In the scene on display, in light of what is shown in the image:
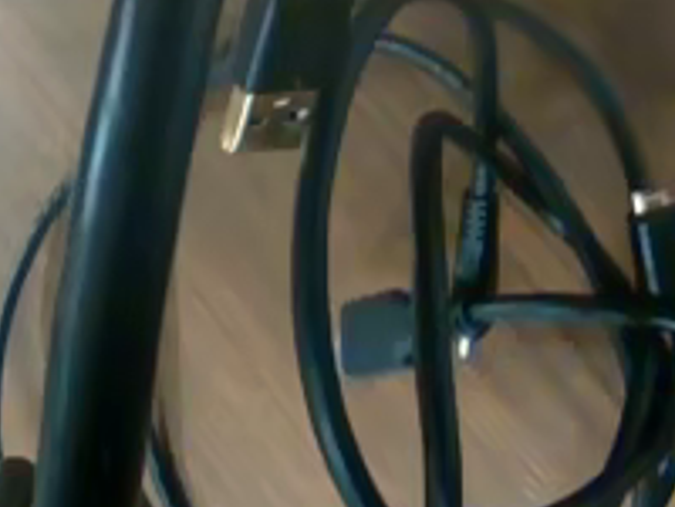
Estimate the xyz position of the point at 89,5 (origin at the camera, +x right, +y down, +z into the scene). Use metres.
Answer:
(-0.081, -0.081, 0.350)

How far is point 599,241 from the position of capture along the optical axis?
0.32 meters

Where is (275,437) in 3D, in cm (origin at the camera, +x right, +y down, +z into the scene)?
(-2.1, 5.6, 35.0)

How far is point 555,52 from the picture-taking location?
0.32 metres

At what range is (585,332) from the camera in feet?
1.08

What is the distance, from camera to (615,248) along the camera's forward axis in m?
0.33

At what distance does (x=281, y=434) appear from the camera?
350mm

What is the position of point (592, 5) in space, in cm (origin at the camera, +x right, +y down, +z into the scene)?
(6.8, -6.9, 32.0)

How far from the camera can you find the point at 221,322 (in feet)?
1.15

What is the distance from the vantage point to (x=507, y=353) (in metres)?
0.33

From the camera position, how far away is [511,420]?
0.34 meters

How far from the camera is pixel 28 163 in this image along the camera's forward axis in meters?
0.36
